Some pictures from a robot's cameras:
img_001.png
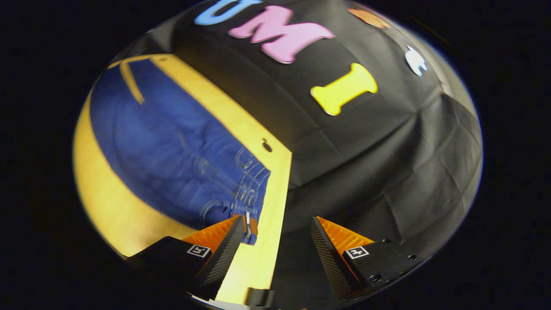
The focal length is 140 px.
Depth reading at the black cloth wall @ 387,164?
around 54.4 cm
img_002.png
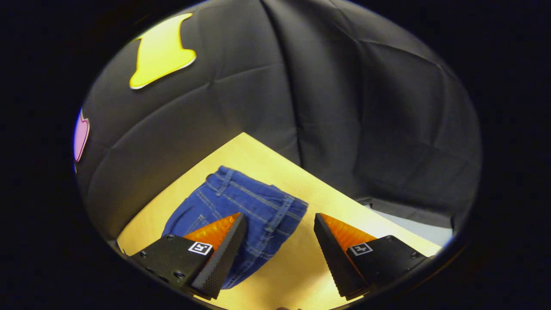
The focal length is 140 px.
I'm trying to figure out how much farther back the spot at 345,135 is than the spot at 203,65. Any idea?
around 24.1 cm
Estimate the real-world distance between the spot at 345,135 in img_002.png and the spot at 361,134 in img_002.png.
around 5.4 cm
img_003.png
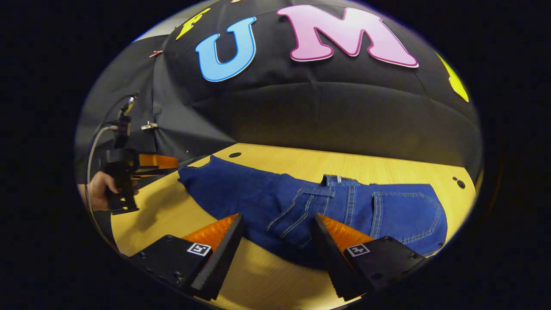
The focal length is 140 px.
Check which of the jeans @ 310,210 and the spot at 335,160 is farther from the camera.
the spot at 335,160
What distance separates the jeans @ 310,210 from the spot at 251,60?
around 47.7 cm
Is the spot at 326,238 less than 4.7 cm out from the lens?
no
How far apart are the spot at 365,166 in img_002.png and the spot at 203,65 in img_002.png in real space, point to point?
around 61.6 cm
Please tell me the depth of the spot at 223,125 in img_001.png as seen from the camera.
around 42.0 cm
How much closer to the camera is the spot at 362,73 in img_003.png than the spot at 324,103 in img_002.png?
14.7 cm
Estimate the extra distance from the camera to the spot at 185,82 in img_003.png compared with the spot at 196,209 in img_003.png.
around 26.8 cm
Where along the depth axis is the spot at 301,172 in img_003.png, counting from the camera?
around 33.8 cm
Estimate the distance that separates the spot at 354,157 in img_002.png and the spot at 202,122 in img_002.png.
around 50.4 cm
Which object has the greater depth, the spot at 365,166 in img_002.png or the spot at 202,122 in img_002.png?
the spot at 365,166 in img_002.png
